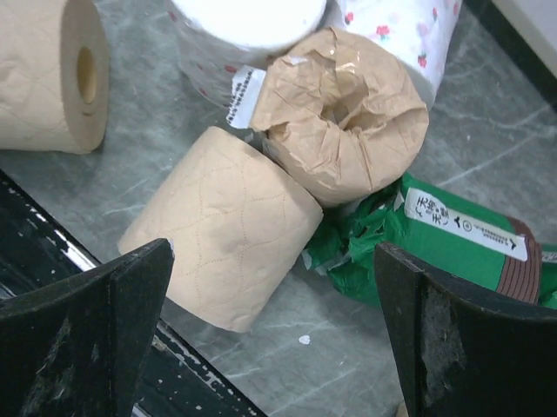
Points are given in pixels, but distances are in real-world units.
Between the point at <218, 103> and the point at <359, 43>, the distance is 147 millimetres.
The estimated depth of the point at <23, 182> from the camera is 288 millimetres.
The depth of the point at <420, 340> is 102 millimetres.
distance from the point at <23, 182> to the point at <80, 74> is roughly 110 millimetres
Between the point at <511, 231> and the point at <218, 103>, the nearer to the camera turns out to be the point at <511, 231>.
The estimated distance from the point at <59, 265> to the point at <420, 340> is 296 millimetres.
